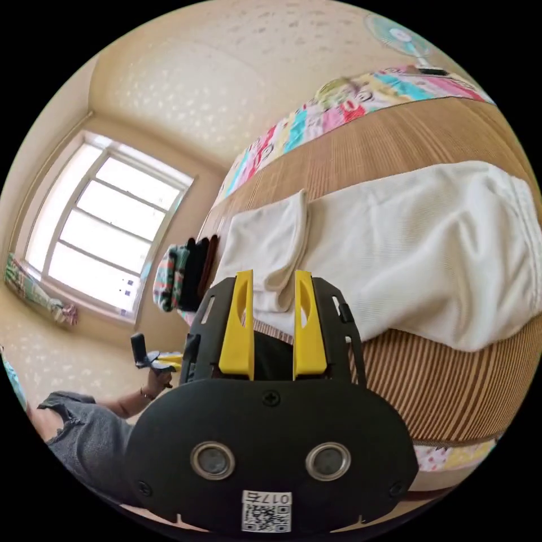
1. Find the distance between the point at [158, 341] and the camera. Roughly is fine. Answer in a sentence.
The depth is 58 inches.
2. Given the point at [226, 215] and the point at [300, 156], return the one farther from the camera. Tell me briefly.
Probably the point at [226, 215].
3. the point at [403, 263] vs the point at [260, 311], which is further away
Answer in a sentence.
It's the point at [260, 311].
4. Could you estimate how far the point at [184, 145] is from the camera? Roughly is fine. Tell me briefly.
Roughly 56 inches from the viewpoint.
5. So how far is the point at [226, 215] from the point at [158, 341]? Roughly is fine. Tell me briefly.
64 inches
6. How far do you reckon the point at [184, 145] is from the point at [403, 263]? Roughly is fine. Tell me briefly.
Somewhere around 96 inches.
